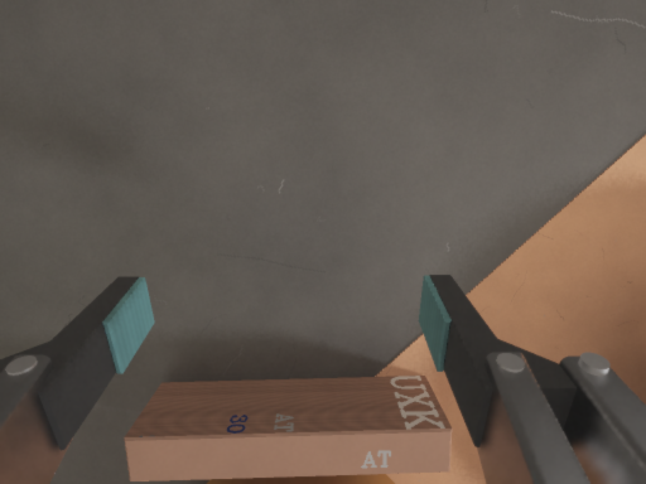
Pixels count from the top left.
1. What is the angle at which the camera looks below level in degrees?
78 degrees.
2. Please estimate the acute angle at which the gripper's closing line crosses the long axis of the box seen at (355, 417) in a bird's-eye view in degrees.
1 degree.
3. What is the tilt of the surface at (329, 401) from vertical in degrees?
0 degrees.
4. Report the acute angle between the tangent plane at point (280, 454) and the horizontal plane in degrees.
0 degrees.
